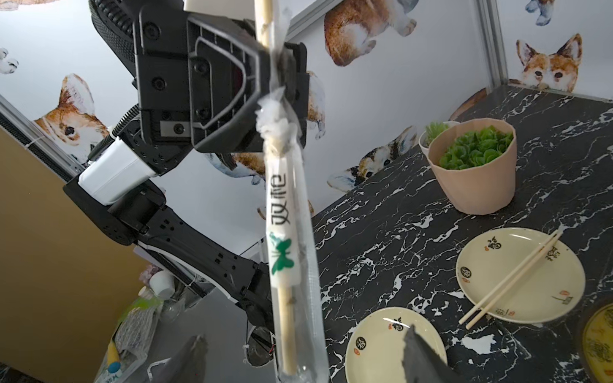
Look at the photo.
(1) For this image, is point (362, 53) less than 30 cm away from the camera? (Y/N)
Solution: N
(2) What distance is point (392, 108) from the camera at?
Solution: Estimated at 76.8 cm.
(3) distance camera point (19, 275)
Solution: Around 85.0 cm.
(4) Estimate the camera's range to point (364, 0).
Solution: Roughly 63.6 cm from the viewpoint.
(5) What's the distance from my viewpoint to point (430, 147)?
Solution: I'd estimate 54.2 cm.
